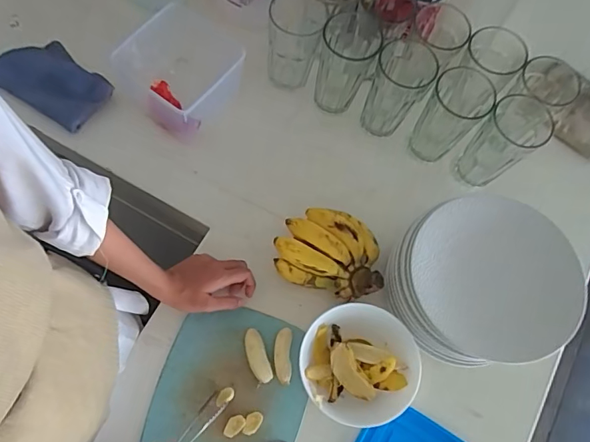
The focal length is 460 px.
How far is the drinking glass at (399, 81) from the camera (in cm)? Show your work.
Edge pixels: (416, 38), (386, 136)
Actual size ≈ 14.6 cm
Size in the image = √((416 − 386)² + (136 − 38)²) = 102 px
Distance = focal length × actual size ÷ size in the image = 460 × 14.6 ÷ 102 = 65.8 cm
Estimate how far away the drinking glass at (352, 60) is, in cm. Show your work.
Edge pixels: (358, 6), (337, 114)
Actual size ≈ 15.7 cm
Size in the image = √((358 − 337)² + (114 − 6)²) = 110 px
Distance = focal length × actual size ÷ size in the image = 460 × 15.7 ÷ 110 = 65.7 cm
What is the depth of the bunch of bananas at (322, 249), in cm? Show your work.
Edge pixels: (275, 254), (379, 254)
Actual size ≈ 13.5 cm
Size in the image = 379 − 275 = 104 px
Distance = focal length × actual size ÷ size in the image = 460 × 13.5 ÷ 104 = 59.7 cm
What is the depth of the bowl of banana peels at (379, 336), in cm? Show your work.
Edge pixels: (359, 303), (359, 429)
Actual size ≈ 15.6 cm
Size in the image = 429 − 303 = 126 px
Distance = focal length × actual size ÷ size in the image = 460 × 15.6 ÷ 126 = 57.0 cm
